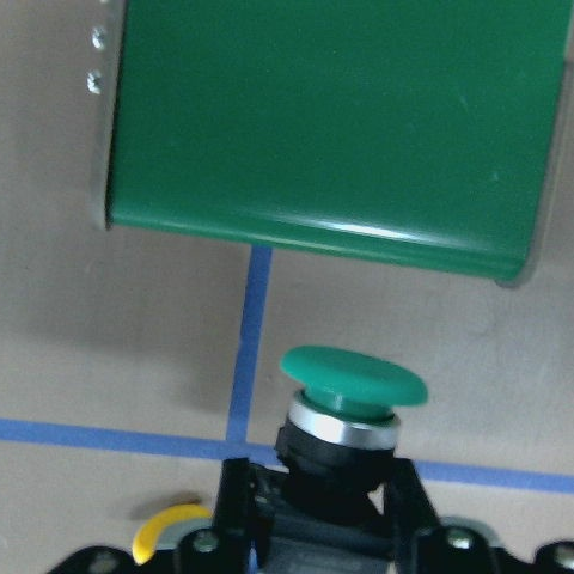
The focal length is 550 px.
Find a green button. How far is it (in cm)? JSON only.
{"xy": [352, 385], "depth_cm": 14.6}
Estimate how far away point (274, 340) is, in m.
0.267
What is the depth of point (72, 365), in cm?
25.4
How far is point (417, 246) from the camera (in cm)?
19.8
